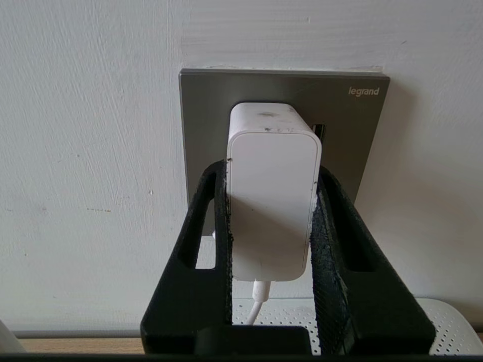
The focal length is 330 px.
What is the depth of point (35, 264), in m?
0.210
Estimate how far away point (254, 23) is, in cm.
13.3
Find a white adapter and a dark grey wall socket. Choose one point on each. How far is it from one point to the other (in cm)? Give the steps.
White adapter: at (272, 142), depth ~ 10.4 cm
Dark grey wall socket: at (335, 98), depth ~ 14.1 cm
Difference in the image plane ~ 3.9 cm
Depth difference = 14.1 - 10.4 = 3.7 cm
Straight-line distance = sqrt(difference in the image plane**2 + depth difference**2) = sqrt(3.9**2 + 3.7**2) = 5.4 cm
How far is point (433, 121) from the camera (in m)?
0.156
